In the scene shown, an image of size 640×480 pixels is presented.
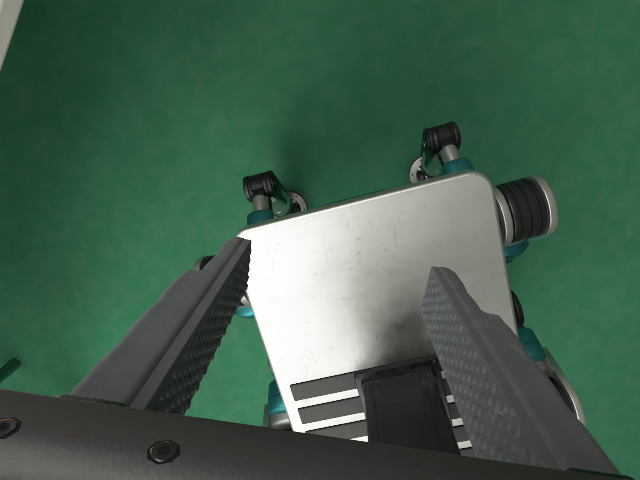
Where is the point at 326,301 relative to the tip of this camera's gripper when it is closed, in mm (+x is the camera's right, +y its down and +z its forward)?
(1, 69, 427)

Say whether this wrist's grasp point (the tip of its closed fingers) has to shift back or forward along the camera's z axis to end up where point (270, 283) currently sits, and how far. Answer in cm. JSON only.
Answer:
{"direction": "forward", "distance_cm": 42.3}

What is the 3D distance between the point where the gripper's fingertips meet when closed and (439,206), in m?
0.413

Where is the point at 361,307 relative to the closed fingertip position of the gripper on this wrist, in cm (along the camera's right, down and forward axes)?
(5.0, 7.7, 42.7)

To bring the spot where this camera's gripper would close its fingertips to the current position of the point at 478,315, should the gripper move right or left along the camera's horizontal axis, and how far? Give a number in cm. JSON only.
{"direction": "right", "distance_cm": 4.7}

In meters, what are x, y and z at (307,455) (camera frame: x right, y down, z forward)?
(-0.002, 0.033, 0.071)

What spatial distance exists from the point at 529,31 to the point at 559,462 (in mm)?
1230

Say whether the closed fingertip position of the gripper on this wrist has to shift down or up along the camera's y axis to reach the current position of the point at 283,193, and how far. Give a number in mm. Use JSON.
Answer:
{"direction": "up", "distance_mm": 126}

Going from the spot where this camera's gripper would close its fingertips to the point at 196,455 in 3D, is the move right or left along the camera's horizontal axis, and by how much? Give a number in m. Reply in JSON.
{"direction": "left", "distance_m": 0.026}

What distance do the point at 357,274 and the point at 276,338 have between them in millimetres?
152

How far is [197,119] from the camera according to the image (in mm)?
1191

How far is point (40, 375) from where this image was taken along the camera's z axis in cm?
143.9

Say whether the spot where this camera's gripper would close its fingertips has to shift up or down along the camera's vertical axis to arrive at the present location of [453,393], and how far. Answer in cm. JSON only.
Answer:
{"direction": "down", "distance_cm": 3.4}

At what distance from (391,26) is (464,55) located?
0.193 meters

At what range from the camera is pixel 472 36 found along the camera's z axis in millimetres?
1104

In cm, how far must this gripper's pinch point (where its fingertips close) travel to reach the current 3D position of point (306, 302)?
43.5

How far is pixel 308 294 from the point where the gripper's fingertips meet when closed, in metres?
0.430

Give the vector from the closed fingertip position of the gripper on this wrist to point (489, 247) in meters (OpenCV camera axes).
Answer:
(0.216, -0.007, 0.393)

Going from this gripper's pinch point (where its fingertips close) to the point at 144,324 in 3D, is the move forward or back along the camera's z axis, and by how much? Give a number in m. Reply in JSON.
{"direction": "back", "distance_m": 0.087}

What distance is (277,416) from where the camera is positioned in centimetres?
85.2
